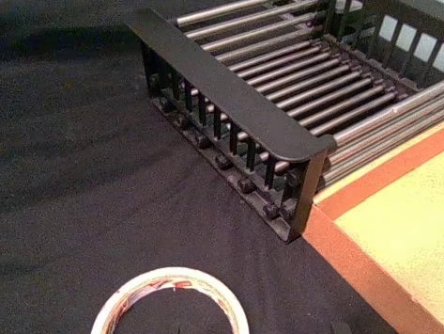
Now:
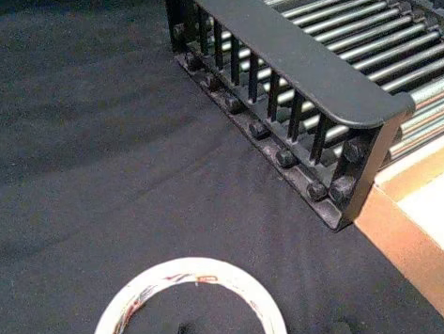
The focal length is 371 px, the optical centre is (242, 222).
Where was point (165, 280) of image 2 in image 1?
[148, 287]
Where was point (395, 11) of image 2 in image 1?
[336, 61]
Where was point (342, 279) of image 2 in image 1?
[292, 281]
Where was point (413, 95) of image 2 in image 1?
[338, 134]
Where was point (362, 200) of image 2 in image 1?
[305, 217]
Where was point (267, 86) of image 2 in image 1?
[228, 125]
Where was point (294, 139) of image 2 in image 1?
[251, 169]
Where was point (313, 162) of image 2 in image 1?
[267, 187]
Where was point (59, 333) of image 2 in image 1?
[60, 333]
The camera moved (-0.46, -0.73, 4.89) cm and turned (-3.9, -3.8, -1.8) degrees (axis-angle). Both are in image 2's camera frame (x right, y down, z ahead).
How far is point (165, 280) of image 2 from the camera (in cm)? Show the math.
In image 1: (148, 287)
Lens distortion: small
With the camera's turn undone = (148, 287) rotated by (3.9, 3.8, 1.8) degrees = (173, 258)
Shift in y = 258 - 280 = -22 px
Pixels from centre = 258 - 222 = 36 px
Depth = (focal length × move down - pixels from centre × move ahead) / shift = (371 × (-0.73) - 36 × 4.89) / (-22) = (-270.83 - 176.04) / (-22) = -446.87 / (-22) = 20.3 cm
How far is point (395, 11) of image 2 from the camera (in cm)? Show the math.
In image 1: (336, 61)
Lens distortion: small
With the camera's turn undone = (336, 61) rotated by (3.9, 3.8, 1.8) degrees = (372, 30)
Shift in x = 372 - 395 = -23 px
Pixels from centre = 372 - 242 = 130 px
Depth = (focal length × move right - pixels from centre × move ahead) / shift = (371 × (-0.46) - 130 × 4.89) / (-23) = (-170.66 - 635.7) / (-23) = -806.36 / (-23) = 35.1 cm
